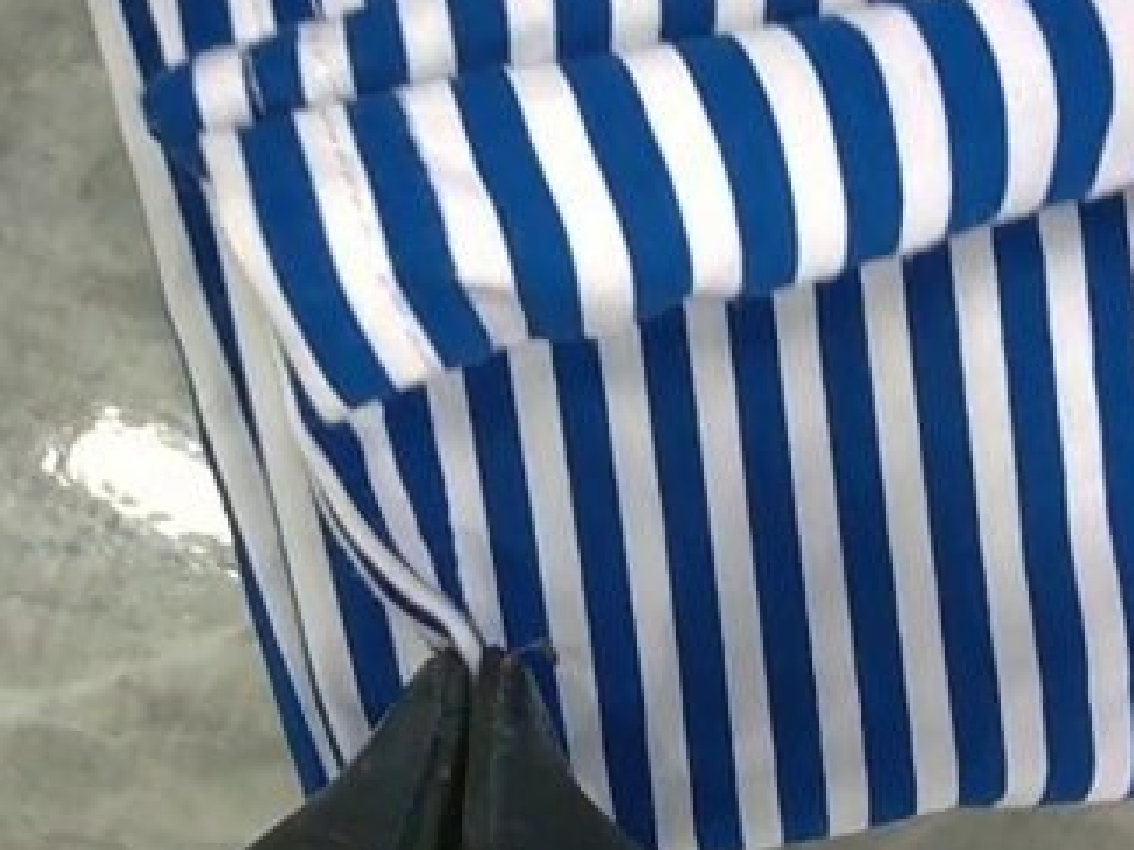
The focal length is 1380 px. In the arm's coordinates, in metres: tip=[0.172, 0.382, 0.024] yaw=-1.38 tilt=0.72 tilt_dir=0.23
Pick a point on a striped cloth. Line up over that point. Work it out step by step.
Striped cloth: pixel (904, 229)
Where the gripper would land: (483, 674)
Error right in the picture ≈ 0.041 m
Error up in the picture ≈ 0.049 m
Picture right, in the arm's axes = (cos(yaw), sin(yaw)) = (cos(-1.38), sin(-1.38)) = (0.190, -0.982)
Picture up, in the arm's axes = (-sin(yaw), cos(yaw)) = (0.982, 0.190)
Move = error right × picture right + error up × picture up = 0.041 × (0.190, -0.982) + 0.049 × (0.982, 0.190) = (0.056, -0.031) m
Goal = tip + move = (0.172, 0.382) + (0.056, -0.031) = (0.228, 0.351) m
Distance to move = √(0.056² + (-0.031)²) = 0.064 m
Lined up before moving (within 0.02 m)? 0.064 ≥ 0.02, so no
